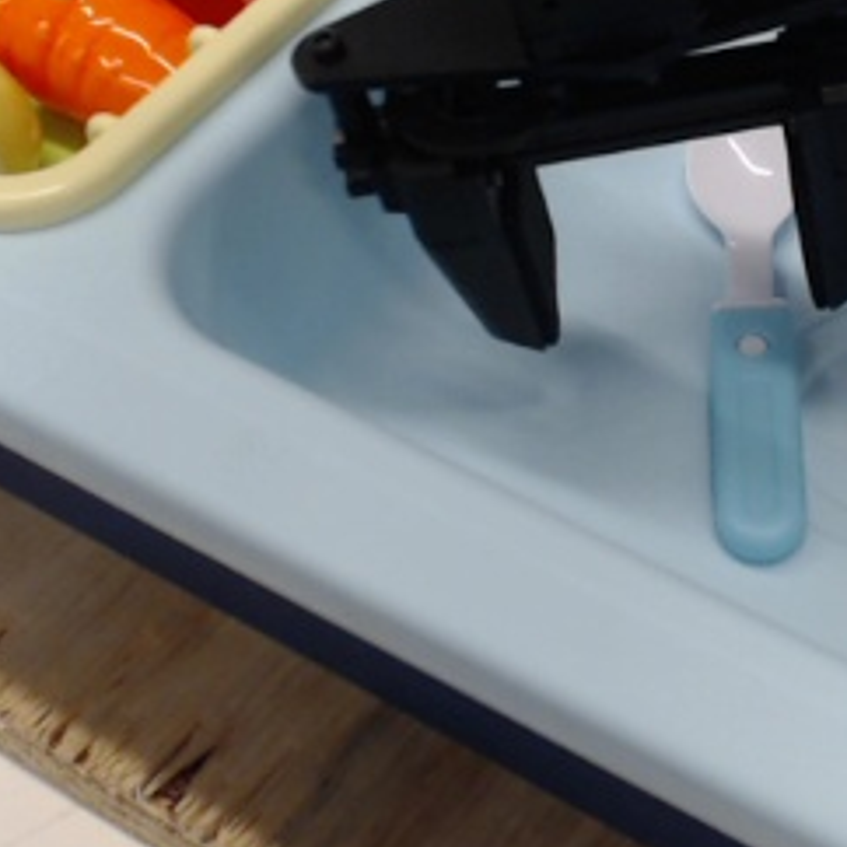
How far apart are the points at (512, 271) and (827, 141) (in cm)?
5.8
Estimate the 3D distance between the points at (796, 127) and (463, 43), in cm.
5.4
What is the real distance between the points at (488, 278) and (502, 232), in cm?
1.2
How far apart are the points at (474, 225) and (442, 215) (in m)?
0.006
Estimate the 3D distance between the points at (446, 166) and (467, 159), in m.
0.004
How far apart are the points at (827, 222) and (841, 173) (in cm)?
1.2
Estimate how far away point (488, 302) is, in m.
0.360
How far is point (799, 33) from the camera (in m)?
0.345
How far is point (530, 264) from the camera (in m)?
0.367
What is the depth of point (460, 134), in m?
0.342
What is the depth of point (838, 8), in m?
0.324
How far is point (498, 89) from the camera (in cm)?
34.8
